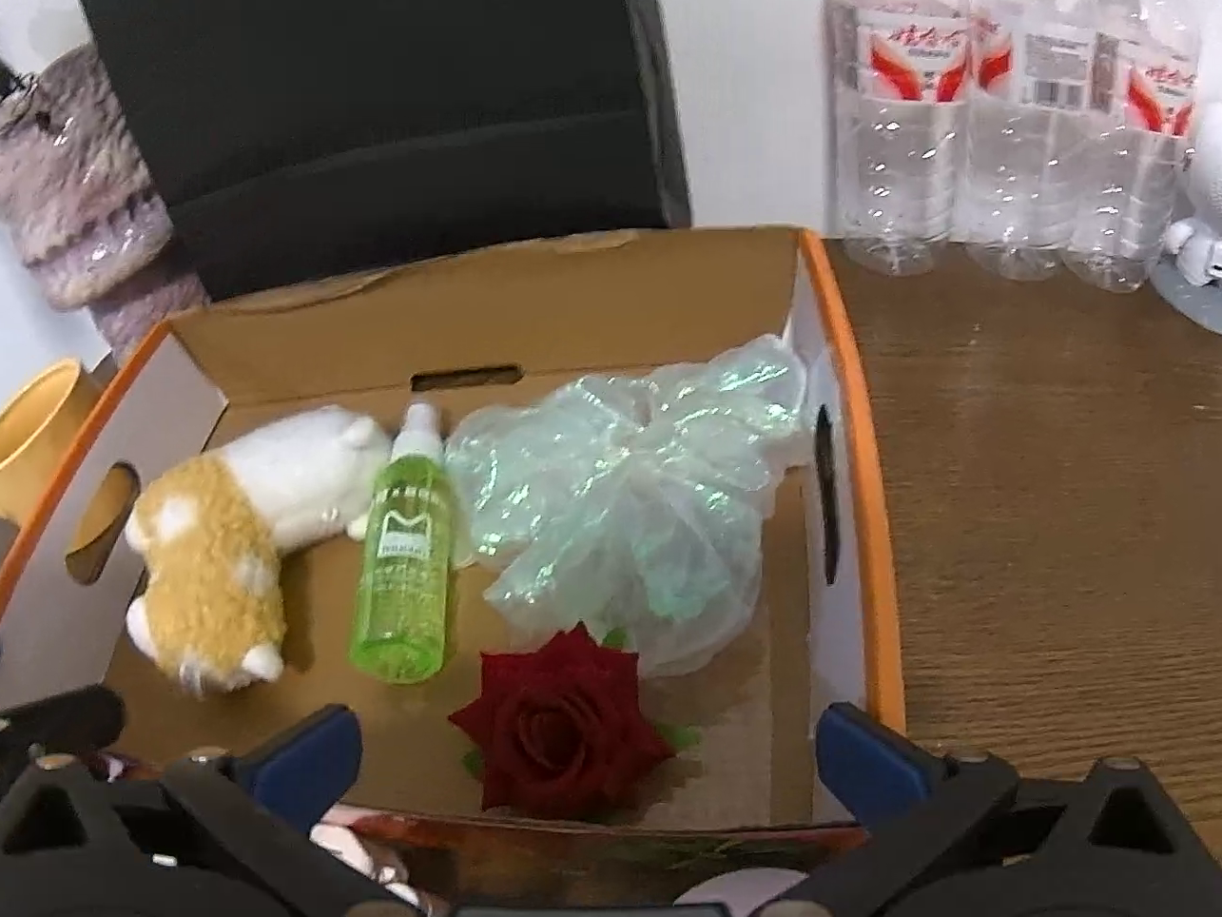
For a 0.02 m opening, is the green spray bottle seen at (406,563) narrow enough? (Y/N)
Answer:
N.
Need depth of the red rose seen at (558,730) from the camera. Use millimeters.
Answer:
193 mm.
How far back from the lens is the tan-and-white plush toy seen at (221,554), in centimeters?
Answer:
23 cm.
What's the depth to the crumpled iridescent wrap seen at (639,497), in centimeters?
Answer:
22 cm.
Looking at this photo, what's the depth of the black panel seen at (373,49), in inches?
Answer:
9 in.
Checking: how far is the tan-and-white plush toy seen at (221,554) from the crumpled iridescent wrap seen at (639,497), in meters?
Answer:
0.15 m.
